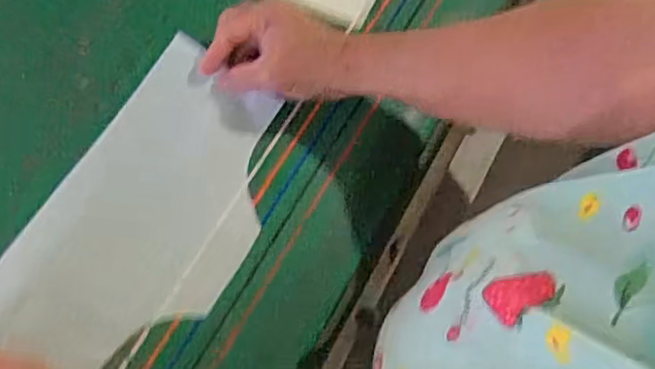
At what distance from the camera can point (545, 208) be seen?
0.391 meters

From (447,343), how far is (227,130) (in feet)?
1.054

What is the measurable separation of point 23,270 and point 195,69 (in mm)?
231

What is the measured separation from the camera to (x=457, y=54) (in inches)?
19.91

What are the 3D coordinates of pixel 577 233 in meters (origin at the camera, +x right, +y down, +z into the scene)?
(0.136, 0.027, 0.350)

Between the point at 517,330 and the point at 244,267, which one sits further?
the point at 244,267

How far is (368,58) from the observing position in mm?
530

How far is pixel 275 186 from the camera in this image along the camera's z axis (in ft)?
1.891

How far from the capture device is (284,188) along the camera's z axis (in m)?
0.574

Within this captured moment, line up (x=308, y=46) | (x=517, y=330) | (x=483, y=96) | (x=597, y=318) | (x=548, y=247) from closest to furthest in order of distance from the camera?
(x=597, y=318), (x=517, y=330), (x=548, y=247), (x=483, y=96), (x=308, y=46)

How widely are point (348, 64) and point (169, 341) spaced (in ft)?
0.892

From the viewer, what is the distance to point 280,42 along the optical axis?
1.798 feet

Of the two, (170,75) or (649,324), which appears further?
(170,75)

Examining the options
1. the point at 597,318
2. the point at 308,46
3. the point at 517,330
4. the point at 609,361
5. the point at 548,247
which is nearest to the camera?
the point at 609,361

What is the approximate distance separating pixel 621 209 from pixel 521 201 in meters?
0.089

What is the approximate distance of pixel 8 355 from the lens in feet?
1.558

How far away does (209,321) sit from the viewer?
1.710 feet

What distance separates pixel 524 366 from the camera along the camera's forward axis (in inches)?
12.05

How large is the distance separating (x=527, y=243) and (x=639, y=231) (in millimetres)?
72

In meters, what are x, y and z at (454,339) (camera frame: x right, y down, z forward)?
(0.072, 0.088, 0.362)

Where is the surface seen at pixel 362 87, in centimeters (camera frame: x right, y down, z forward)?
(3.0, -8.2, 54.3)

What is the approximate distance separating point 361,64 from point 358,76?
0.011 meters
